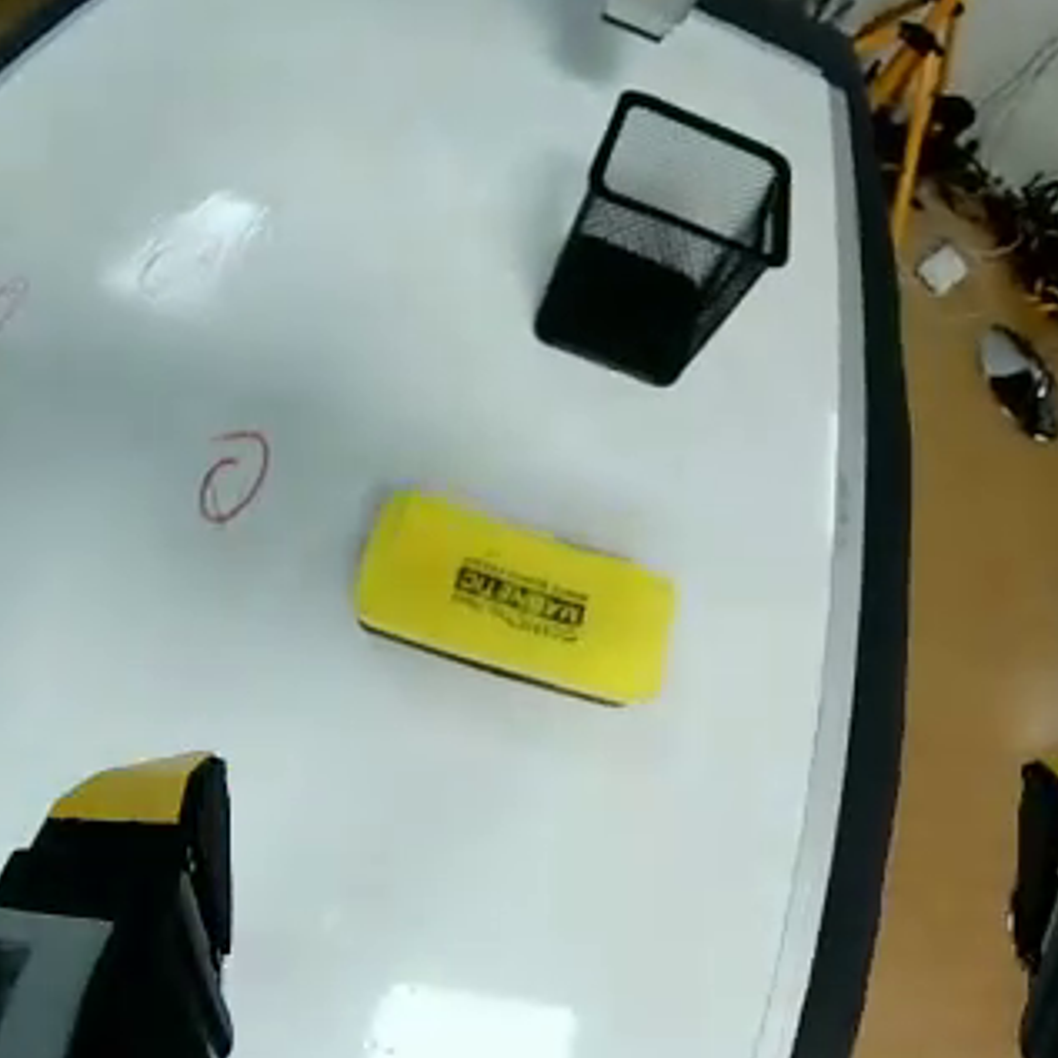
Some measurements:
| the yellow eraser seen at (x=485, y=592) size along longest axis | 0.110 meters |
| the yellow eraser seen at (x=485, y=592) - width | 0.049 meters |
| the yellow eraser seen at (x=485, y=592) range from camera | 0.230 meters |
